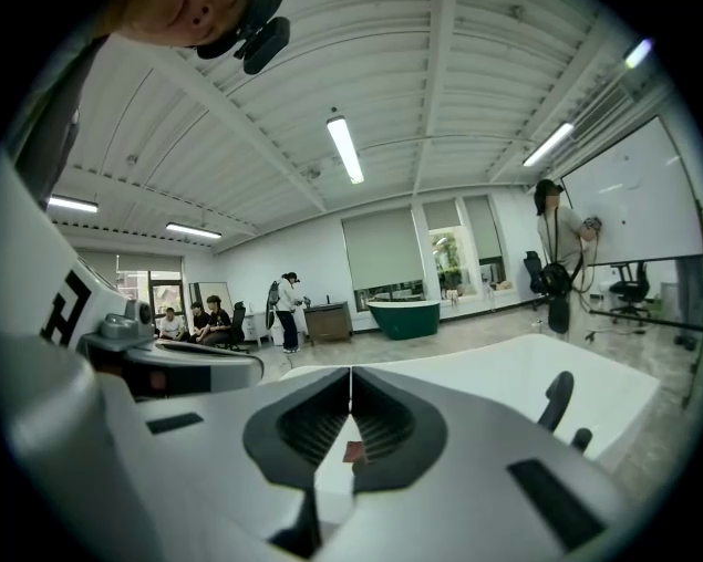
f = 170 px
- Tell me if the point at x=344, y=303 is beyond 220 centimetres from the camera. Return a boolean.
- true
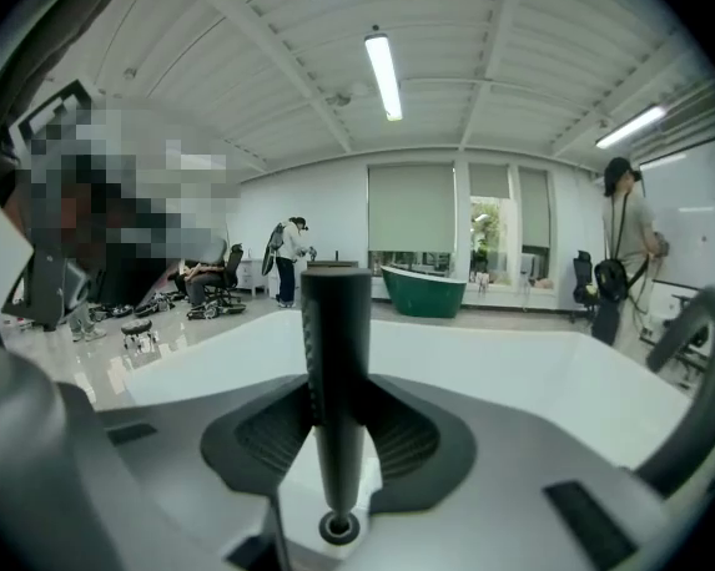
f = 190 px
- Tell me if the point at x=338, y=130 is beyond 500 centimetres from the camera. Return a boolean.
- false
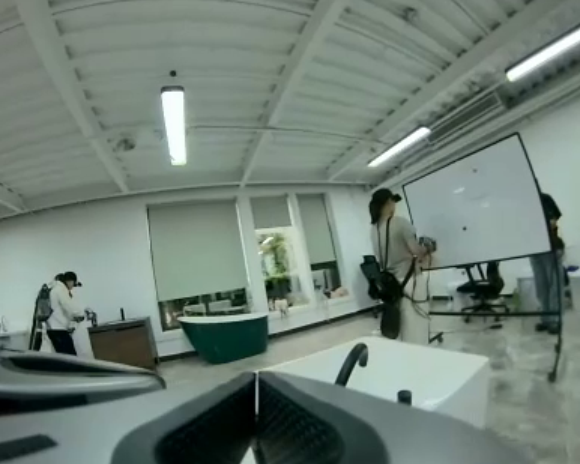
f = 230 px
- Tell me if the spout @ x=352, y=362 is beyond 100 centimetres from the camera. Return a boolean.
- false
